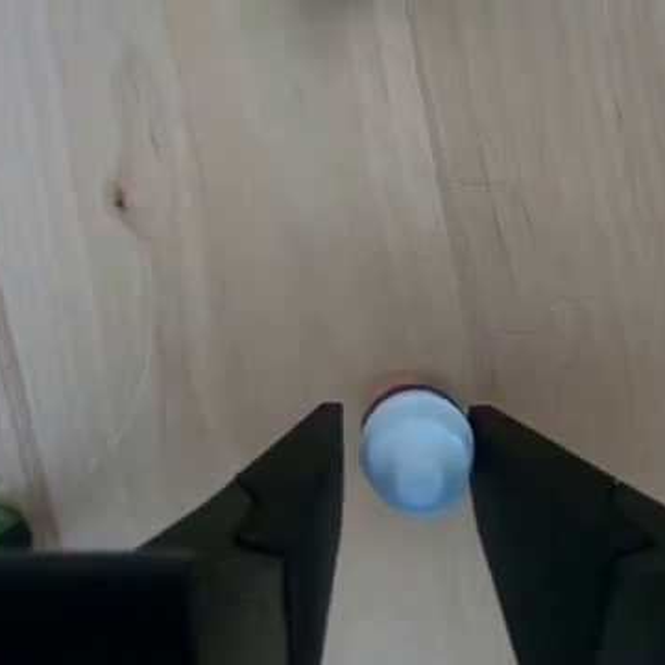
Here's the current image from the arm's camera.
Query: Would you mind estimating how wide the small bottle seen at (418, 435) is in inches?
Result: 0.7
